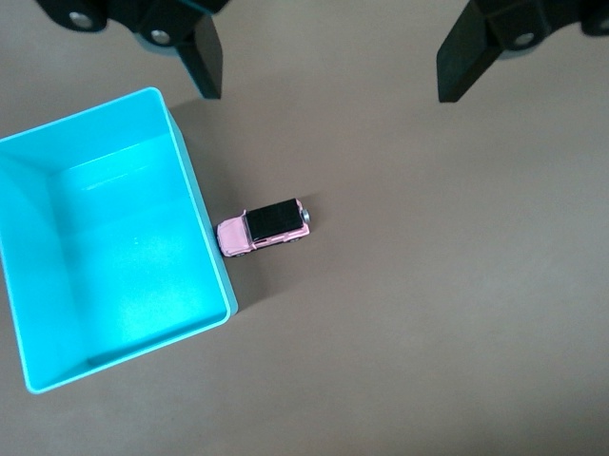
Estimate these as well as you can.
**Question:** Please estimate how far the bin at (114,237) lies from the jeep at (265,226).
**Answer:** About 23.4 centimetres.

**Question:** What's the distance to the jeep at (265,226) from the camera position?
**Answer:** About 50.0 centimetres.

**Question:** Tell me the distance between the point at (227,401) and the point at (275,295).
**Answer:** About 15.4 centimetres.

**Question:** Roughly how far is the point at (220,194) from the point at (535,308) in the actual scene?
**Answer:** About 47.6 centimetres.

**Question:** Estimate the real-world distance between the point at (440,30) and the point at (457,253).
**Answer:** About 36.5 centimetres.

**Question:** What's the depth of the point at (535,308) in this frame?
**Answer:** About 50.3 centimetres.

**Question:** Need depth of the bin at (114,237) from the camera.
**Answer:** About 54.6 centimetres.

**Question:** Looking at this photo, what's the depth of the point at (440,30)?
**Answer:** About 59.5 centimetres.

